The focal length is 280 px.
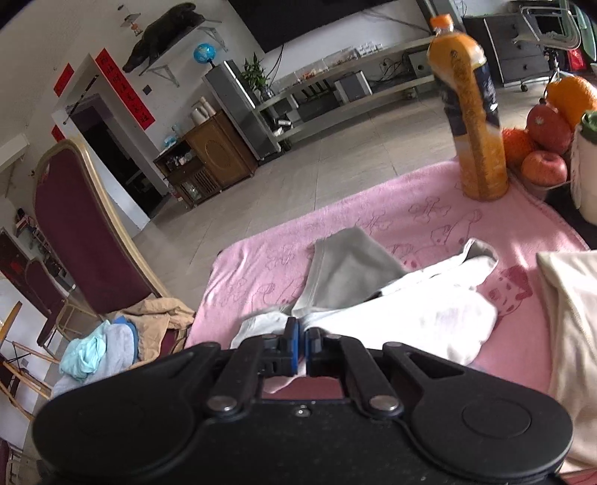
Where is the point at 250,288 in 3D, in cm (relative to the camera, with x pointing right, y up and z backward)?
(-10.3, -5.8, -52.7)

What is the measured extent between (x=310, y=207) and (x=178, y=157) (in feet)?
5.088

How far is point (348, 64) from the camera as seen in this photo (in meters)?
1.659

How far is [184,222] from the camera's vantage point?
2414 mm

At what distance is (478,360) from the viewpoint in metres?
0.239

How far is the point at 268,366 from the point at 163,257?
2.304 metres

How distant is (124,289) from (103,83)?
10.631 feet

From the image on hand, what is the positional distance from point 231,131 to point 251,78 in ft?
1.606

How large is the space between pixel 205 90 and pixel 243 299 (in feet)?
7.610

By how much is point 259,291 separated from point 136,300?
31.5 cm

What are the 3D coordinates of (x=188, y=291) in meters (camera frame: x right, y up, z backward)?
(-0.645, -0.186, -1.460)

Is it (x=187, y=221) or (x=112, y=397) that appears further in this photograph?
(x=187, y=221)

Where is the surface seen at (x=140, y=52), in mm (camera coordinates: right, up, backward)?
(-1401, 1763, -1568)

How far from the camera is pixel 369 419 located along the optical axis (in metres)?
0.052

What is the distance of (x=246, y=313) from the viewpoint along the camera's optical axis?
0.478 metres

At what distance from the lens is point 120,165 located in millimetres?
3325

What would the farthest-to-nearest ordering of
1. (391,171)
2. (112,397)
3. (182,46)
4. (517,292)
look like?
(182,46), (391,171), (517,292), (112,397)

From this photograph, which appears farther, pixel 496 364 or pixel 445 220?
pixel 445 220

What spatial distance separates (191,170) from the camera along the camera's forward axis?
2.269 metres

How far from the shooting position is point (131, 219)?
320.6 cm

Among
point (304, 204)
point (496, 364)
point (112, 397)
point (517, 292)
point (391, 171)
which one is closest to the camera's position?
point (112, 397)

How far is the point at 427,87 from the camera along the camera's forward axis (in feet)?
6.014

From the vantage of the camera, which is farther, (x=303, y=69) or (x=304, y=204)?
(x=303, y=69)
